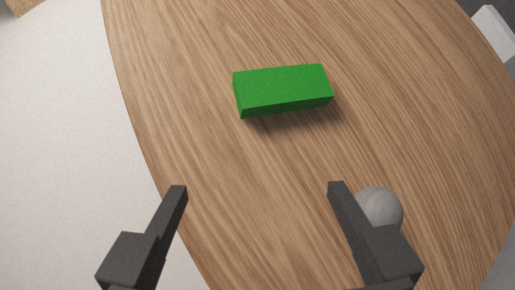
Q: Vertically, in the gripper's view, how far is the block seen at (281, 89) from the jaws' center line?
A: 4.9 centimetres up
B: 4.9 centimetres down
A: A
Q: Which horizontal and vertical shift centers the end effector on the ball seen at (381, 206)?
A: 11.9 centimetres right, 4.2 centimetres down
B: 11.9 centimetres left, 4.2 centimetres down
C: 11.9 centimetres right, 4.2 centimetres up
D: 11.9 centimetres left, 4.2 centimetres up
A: A
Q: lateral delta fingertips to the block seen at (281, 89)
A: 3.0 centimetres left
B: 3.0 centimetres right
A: B
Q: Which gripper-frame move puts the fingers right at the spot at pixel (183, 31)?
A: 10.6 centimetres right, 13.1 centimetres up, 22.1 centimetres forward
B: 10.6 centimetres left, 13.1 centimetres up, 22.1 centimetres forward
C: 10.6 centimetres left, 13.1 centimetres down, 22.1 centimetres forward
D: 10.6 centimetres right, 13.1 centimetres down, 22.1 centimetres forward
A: B
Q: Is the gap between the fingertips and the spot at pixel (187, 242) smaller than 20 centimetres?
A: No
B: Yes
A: B
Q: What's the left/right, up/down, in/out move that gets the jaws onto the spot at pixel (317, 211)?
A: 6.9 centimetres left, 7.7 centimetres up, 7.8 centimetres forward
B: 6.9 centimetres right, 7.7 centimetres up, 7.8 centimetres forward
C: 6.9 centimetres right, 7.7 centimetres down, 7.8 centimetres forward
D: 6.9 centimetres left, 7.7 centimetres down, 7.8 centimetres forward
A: C
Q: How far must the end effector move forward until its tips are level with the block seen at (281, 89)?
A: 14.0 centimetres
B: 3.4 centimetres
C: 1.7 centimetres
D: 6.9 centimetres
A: A
